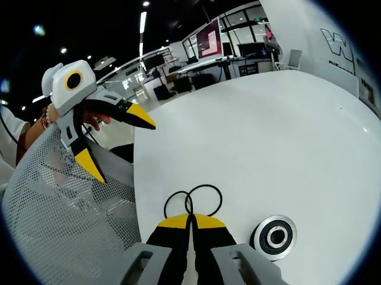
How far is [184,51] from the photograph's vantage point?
12.935 ft

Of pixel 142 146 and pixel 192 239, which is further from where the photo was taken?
pixel 142 146

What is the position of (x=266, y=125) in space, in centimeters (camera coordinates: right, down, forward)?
(13.6, -5.0, 19.8)

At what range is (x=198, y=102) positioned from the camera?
0.369 metres

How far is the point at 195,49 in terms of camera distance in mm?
3818

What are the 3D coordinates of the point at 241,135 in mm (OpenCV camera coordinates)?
(85, -31, 200)

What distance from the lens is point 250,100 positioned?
0.945 feet

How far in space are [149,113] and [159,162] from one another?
1.007 ft

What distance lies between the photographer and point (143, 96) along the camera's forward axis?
4076 millimetres

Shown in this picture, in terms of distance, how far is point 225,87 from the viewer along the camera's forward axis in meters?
0.438

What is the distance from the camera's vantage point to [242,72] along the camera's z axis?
5.173 ft

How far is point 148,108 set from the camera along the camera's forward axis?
3.089 meters

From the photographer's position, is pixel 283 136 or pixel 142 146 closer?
pixel 283 136

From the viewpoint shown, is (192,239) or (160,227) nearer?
(160,227)

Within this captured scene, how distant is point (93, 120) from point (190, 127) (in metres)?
0.206

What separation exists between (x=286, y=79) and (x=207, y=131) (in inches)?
21.73

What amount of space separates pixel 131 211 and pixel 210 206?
5.00 inches
